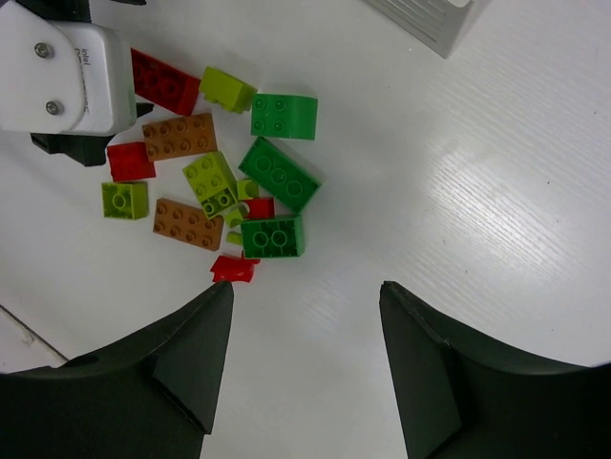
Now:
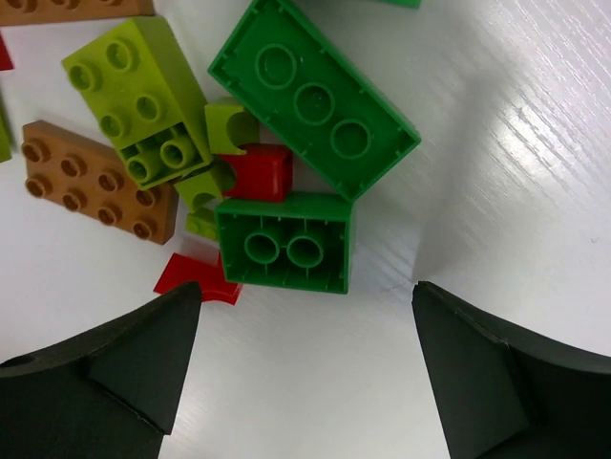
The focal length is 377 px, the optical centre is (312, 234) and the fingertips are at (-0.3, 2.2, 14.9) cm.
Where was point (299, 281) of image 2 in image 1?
[277, 253]
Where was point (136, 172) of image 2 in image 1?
[208, 209]
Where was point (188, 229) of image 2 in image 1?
[227, 240]
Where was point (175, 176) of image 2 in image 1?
[224, 210]
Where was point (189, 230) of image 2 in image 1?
[227, 241]
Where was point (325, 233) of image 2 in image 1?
[286, 228]
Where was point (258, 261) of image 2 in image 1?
[259, 246]
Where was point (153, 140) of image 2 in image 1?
[216, 195]
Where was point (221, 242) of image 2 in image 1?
[242, 237]
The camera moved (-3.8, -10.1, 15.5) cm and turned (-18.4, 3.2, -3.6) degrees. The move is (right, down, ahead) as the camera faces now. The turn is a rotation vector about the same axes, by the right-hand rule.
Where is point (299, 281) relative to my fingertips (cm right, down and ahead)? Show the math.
Match in image 1: (277, 253)
Lens distortion: small
Without the rotation = (277, 253) rotated by (18.4, -3.2, 3.6) degrees = (257, 126)
Disparity in y = 126 - 281 = -155 px
Pixels from centre = 126 - 234 = -108 px
Depth = (focal length * move down - pixels from centre * move ahead) / disparity = (377 * (-10.1) - (-108) * 15.5) / (-155) = (-3807.7 - (-1674)) / (-155) = -2133.7 / (-155) = 13.8 cm
Right of the camera = (x - centre x) * depth / focal length = (299 - 312) * 13.8 / 377 = -0.5 cm
Down from the camera = (y - centre y) * depth / focal length = (281 - 234) * 13.8 / 377 = 1.7 cm
Offset = (right, down, depth) - fingertips = (-0.5, 1.7, 13.8) - (-0.3, 2.2, 14.9) = (-0.2, -0.5, -1.1) cm
Would the fingertips close on that exact spot? maybe
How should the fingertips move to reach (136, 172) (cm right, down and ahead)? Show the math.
Match in image 1: (208, 209)
Lens distortion: small
Without the rotation = (208, 209) rotated by (18.4, -3.2, 3.6) degrees = (181, 70)
Disparity in y = 70 - 172 = -102 px
Pixels from centre = 70 - 234 = -164 px
Depth = (focal length * move down - pixels from centre * move ahead) / disparity = (377 * (-10.1) - (-164) * 15.5) / (-102) = (-3807.7 - (-2542)) / (-102) = -1265.7 / (-102) = 12.4 cm
Right of the camera = (x - centre x) * depth / focal length = (136 - 312) * 12.4 / 377 = -5.8 cm
Down from the camera = (y - centre y) * depth / focal length = (172 - 234) * 12.4 / 377 = -2.0 cm
Offset = (right, down, depth) - fingertips = (-5.8, -2.0, 12.4) - (-0.3, 2.2, 14.9) = (-5.5, -4.2, -2.5) cm
Would the fingertips close on that exact spot? no
